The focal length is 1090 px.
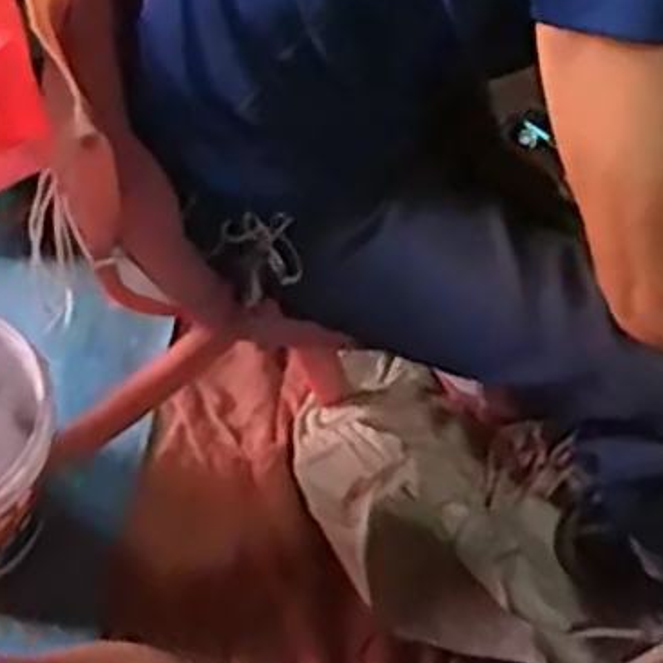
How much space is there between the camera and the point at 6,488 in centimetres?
90.0

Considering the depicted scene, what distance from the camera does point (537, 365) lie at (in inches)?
29.54

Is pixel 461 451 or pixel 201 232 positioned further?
pixel 461 451

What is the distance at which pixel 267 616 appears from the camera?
1.091m

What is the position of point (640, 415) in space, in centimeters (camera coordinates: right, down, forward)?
(19.4, 5.1, 72.2)

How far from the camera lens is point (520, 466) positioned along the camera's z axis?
1.195 m

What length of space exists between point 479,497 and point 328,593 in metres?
0.190

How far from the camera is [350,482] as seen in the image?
110.1 cm

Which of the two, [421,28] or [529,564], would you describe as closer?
[421,28]

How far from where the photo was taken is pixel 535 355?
2.462ft

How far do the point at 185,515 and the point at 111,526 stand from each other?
75mm

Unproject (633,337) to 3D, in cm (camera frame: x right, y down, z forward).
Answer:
(18.3, 0.2, 69.2)

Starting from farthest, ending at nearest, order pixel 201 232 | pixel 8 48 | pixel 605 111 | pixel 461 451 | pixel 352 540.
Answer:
1. pixel 461 451
2. pixel 352 540
3. pixel 201 232
4. pixel 8 48
5. pixel 605 111

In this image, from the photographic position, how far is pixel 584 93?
1.911ft

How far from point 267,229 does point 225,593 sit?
0.445 m

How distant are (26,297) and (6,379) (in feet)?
0.654

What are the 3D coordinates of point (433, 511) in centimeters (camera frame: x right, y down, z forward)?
(9.9, 17.6, 112.7)

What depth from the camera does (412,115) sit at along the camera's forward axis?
78.2 centimetres

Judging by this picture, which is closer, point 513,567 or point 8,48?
point 8,48

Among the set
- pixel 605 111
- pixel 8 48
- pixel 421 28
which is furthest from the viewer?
pixel 8 48

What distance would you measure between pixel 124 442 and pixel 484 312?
0.491 meters

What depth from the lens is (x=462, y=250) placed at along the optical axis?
2.536 feet

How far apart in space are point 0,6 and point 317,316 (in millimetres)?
329
